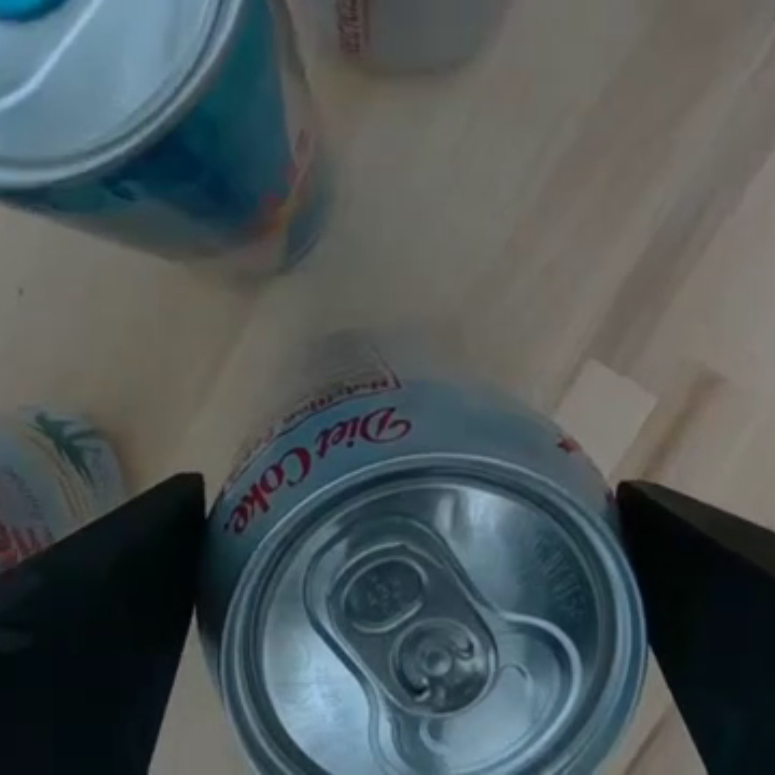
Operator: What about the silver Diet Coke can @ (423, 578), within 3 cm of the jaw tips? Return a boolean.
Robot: True
